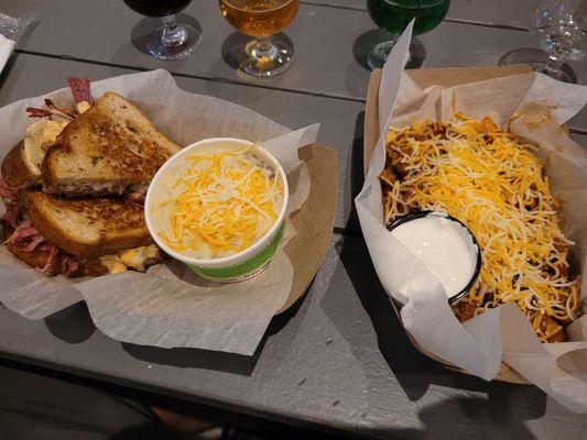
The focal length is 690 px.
Does the width of the toasted bread slice seen at (x=106, y=151) exceed 20 cm?
A) Yes B) No
-> B
Can the hand, opened 7 cm, get around the green paper cup?
A) No B) Yes
-> A
From this photo, how wide is the sour cream dollop?
A) 19.6 cm B) 10.8 cm C) 35.7 cm D) 5.9 cm
-> D
will need to grip the paper cup rim, how wide is it
A) 2.2 cm B) 9.1 cm C) 4.4 cm D) 1.1 cm
-> B
I want the one farther from the camera, the paper cup rim or the glass base seen at (x=539, y=64).
A) the paper cup rim B) the glass base
-> B
Tell me the distance from the viewpoint to the sour cream dollop.
A) 75.2 cm B) 45.1 cm
-> B
What distance separates the green paper cup seen at (x=224, y=263) from the paper cup rim seen at (x=229, y=257)? Answer in cm.
-> 0.6 cm.
